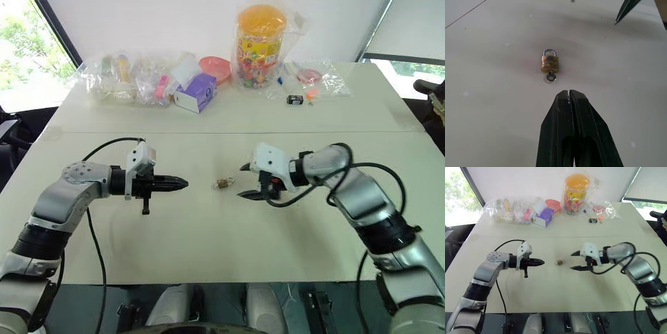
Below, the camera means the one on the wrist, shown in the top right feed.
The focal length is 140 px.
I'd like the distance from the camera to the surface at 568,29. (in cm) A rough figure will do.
24 cm.
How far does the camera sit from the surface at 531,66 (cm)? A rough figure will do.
17 cm.
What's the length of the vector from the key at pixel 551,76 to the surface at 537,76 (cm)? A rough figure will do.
2 cm.
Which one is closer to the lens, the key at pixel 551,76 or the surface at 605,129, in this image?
The surface at 605,129.
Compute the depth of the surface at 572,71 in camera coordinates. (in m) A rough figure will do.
0.18 m.
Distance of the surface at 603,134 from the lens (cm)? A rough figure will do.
6 cm.
